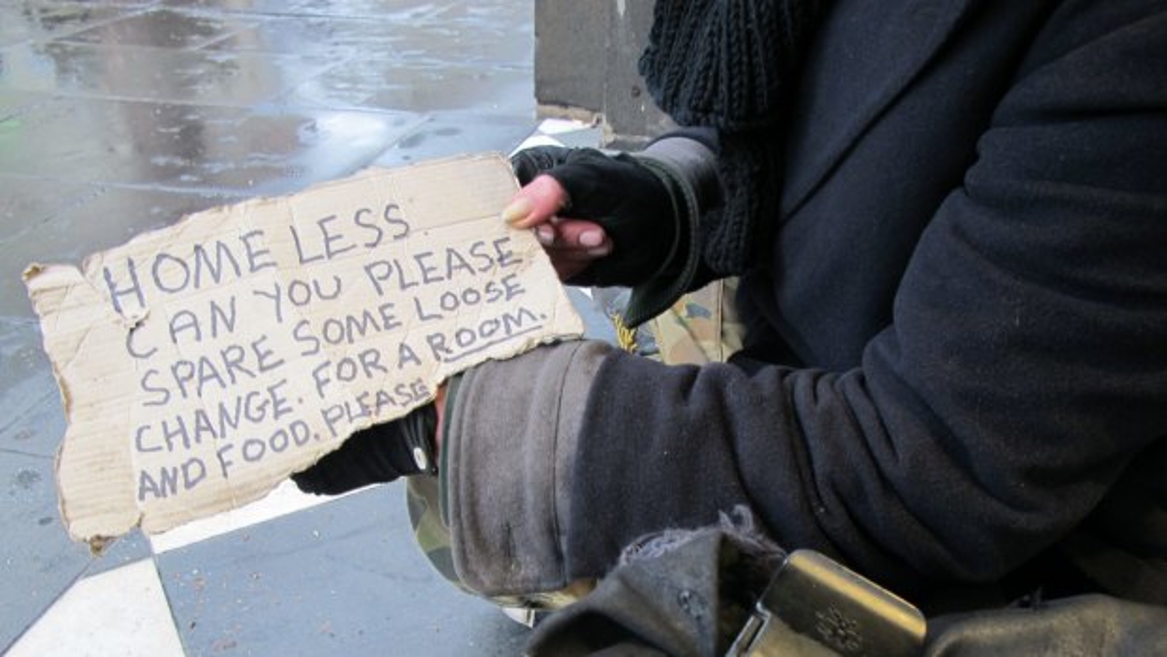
please estimate depth for point (960, 240)
[cm]
Answer:
Approximately 63.4 cm
Say how far point (874, 142) is from the black glove @ (614, 208). [cm]
Answer:
Approximately 18.4 cm
What's the range from the camera to the black glove @ (614, 208), in cm?
Answer:
Approximately 84.1 cm
Give me the depth of point (765, 40). [cm]
Answer:
Approximately 76.7 cm
i need the depth for point (874, 142)
[cm]
Answer:
Approximately 71.4 cm
